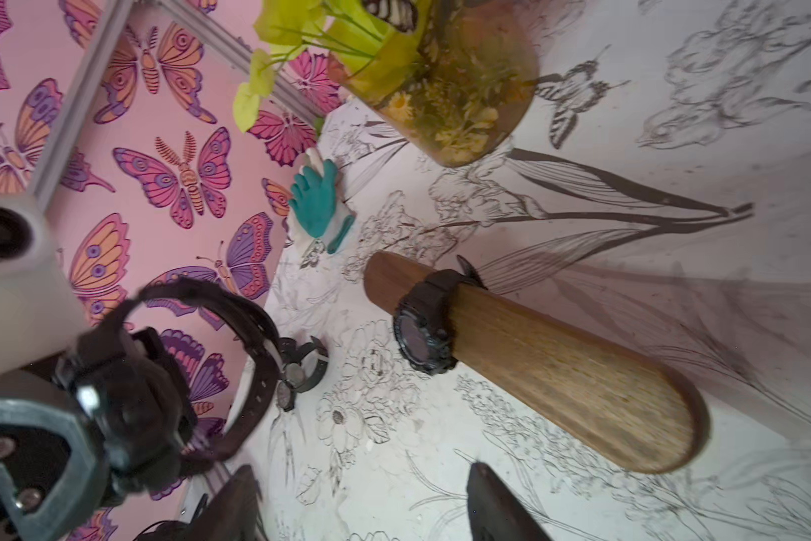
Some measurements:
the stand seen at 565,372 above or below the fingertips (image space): above
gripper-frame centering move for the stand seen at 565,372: 110 mm to the right and 30 mm down
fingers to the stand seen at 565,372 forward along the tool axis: 84 mm
